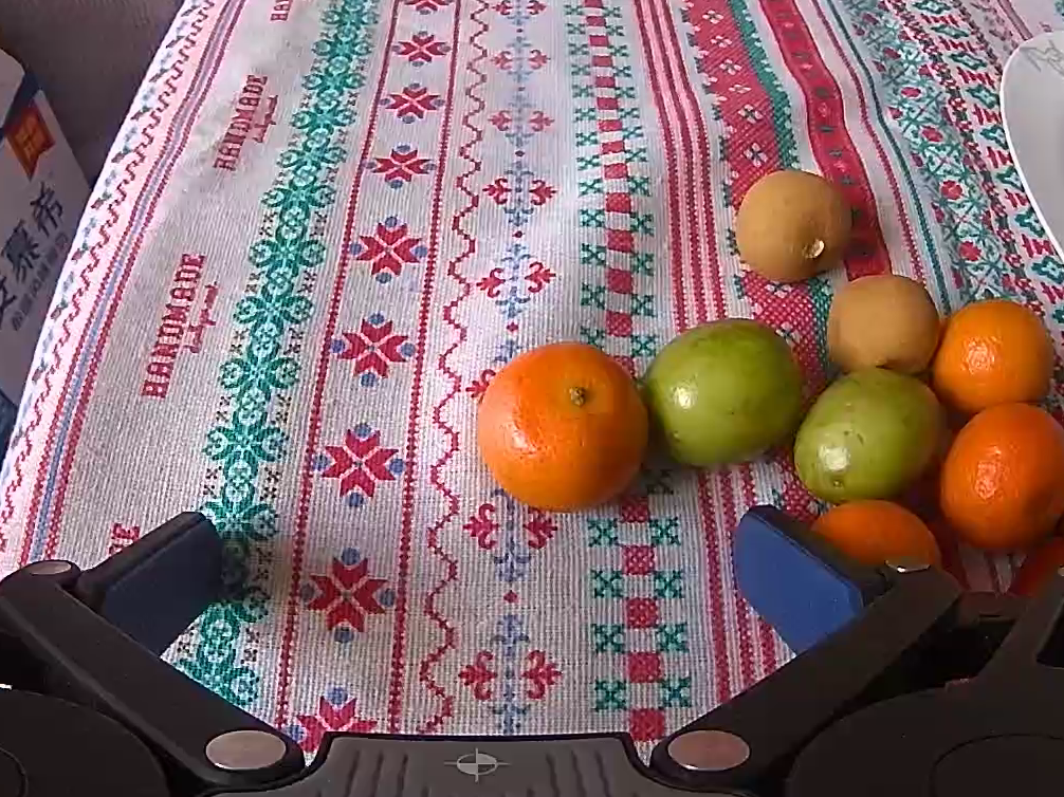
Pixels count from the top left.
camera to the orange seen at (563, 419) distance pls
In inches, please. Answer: 5.7 inches
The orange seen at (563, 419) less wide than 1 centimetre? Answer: No
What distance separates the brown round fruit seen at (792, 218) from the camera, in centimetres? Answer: 17.7 centimetres
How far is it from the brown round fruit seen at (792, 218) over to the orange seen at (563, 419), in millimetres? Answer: 81 millimetres
